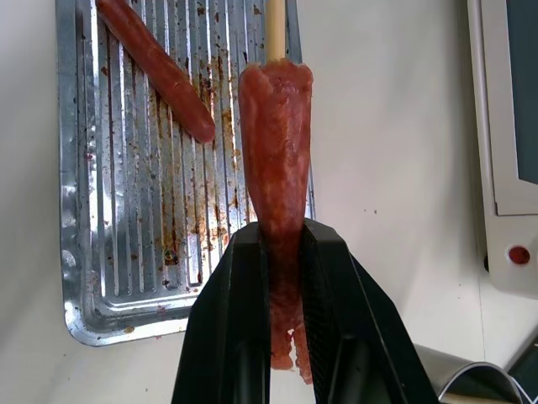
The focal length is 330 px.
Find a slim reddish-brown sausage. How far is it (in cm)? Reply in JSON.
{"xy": [276, 160], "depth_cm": 8.2}
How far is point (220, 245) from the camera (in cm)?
19.8
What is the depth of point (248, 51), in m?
0.217
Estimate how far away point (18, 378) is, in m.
0.161
